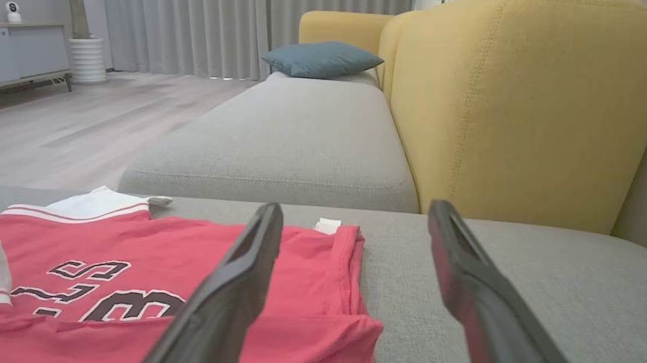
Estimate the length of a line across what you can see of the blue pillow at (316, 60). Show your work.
Real span ≈ 53.7 cm
Edges: (269, 64), (377, 56)
Span in the image = √((377 - 269)² + (64 - 56)²) = 108 px
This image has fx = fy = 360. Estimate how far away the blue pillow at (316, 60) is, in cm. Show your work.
Depth = focal length · real span / span in the image = 360 · 53.7 / 108 = 179.0 cm
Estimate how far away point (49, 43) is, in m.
2.481
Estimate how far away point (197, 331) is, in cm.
7.3
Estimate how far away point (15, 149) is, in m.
1.602
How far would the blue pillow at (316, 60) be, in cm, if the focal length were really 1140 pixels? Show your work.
Depth = focal length · real span / span in the image = 1140 · 53.7 / 108 = 566.8 cm
